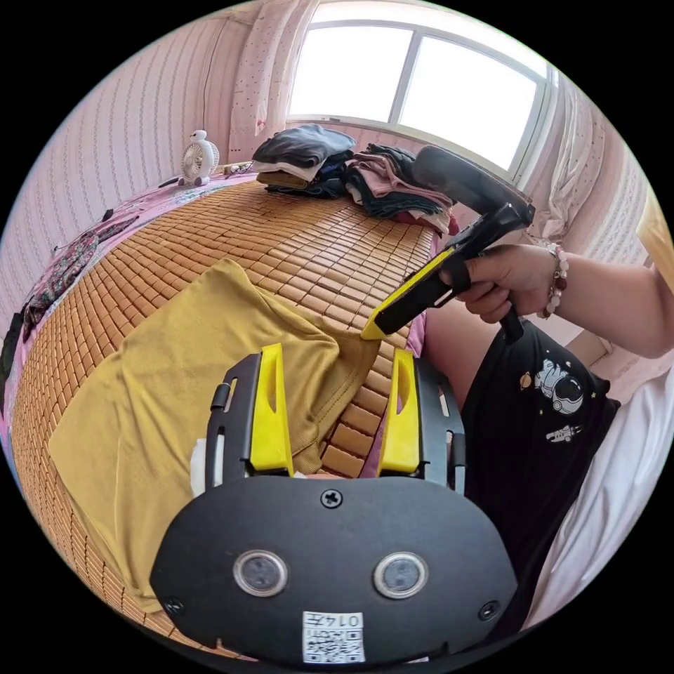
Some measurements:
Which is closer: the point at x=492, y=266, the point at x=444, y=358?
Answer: the point at x=492, y=266
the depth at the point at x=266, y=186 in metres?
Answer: 0.634m
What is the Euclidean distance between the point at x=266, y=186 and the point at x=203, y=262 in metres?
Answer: 0.597m
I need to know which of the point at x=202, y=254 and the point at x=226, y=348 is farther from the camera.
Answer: the point at x=202, y=254
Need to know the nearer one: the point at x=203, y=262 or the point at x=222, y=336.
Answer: the point at x=222, y=336
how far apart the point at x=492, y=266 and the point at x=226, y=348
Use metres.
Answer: 0.280m
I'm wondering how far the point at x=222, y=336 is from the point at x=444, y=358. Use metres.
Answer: 0.320m
